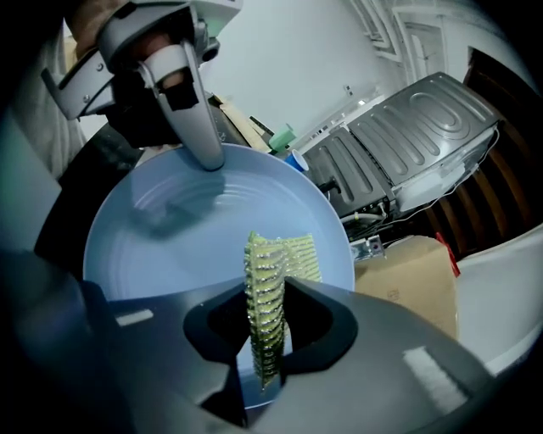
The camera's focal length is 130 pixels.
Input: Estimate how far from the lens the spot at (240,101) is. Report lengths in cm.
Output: About 150.9 cm.
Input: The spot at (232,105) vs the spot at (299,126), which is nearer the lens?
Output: The spot at (232,105).
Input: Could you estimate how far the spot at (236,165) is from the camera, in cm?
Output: About 12.3 cm.
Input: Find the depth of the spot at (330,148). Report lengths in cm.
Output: About 66.0 cm.
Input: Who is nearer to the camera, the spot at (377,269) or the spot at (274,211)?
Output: The spot at (274,211).
